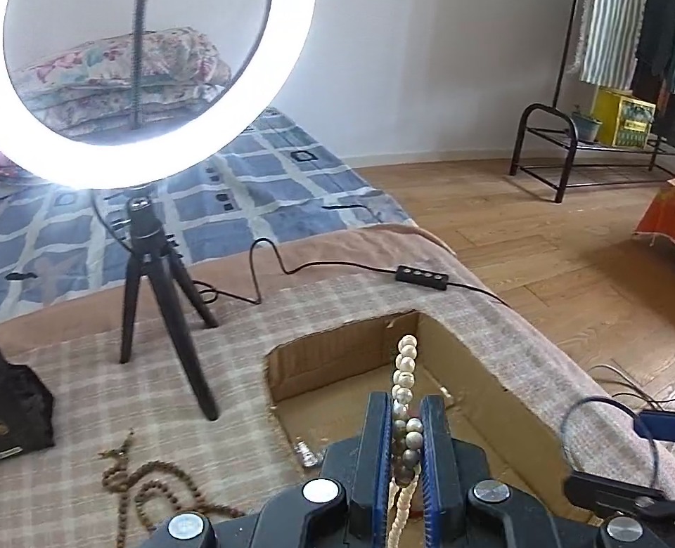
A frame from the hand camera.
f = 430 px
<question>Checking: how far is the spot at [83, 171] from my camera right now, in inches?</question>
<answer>10.5 in</answer>
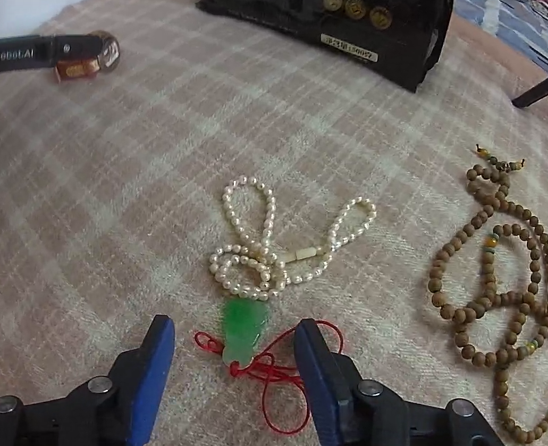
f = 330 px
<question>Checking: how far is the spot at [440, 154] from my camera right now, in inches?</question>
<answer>7.1 in</answer>
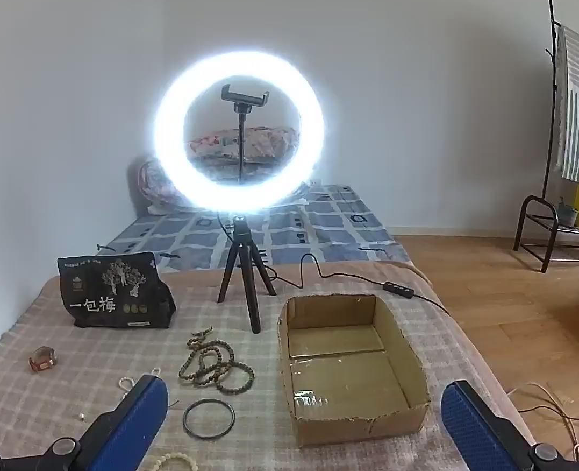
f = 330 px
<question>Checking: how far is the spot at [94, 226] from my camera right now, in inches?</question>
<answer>39.9 in</answer>
